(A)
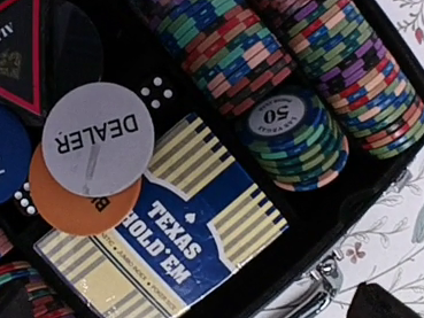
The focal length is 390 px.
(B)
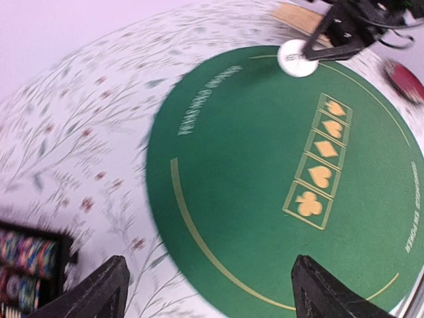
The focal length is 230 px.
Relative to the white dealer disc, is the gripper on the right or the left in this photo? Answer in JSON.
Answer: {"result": "left"}
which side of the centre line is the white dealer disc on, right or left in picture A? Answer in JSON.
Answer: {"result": "left"}
